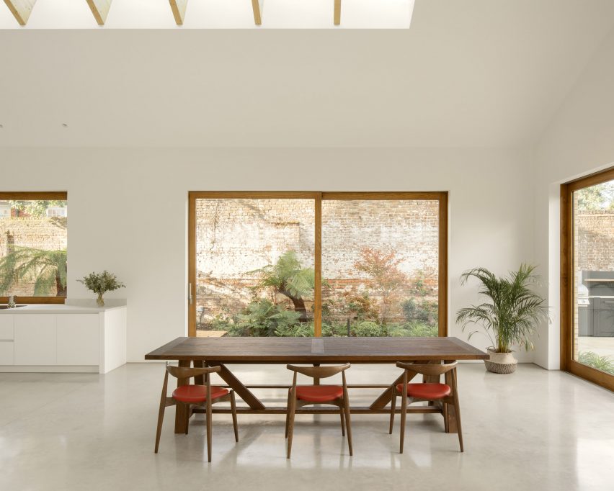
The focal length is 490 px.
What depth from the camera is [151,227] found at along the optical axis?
21.6 feet

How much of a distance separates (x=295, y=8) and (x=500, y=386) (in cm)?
449

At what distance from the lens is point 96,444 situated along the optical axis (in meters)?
3.66

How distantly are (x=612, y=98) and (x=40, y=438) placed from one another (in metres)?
5.90

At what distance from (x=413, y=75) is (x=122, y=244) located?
4276mm

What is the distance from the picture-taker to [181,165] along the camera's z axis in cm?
659

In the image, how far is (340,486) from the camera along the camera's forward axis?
2957 millimetres

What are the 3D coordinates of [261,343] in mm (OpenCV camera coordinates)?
(-399, 864, 4297)

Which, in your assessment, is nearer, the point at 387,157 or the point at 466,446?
the point at 466,446

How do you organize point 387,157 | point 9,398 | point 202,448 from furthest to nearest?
1. point 387,157
2. point 9,398
3. point 202,448

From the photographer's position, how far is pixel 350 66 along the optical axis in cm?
525

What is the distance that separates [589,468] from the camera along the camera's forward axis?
10.5 feet

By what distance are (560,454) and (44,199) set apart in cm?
675

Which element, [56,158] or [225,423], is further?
[56,158]

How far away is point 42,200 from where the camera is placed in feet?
22.3

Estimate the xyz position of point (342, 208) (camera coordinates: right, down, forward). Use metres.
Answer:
(0.49, -0.51, 6.70)

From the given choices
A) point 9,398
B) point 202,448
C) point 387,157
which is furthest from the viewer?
point 387,157

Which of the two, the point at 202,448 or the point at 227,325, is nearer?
the point at 202,448

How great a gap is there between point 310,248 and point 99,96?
323 centimetres

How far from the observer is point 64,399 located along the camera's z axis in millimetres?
4836

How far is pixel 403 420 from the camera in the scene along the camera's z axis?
3439 mm

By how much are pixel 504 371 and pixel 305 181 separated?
3.45 meters

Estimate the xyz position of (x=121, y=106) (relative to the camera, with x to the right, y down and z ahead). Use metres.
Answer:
(-2.25, -1.68, 5.89)
